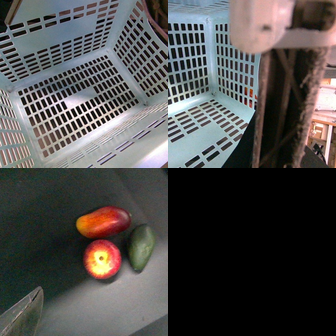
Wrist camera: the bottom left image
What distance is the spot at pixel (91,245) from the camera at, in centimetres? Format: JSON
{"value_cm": 31.2}
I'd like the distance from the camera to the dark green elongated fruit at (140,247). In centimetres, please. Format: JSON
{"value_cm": 30.8}
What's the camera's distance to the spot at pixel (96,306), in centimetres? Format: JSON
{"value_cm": 33.8}
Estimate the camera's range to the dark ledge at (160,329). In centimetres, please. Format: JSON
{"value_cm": 30.6}
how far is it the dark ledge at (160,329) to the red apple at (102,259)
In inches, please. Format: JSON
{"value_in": 7.3}
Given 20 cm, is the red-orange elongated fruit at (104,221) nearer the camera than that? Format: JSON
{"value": false}
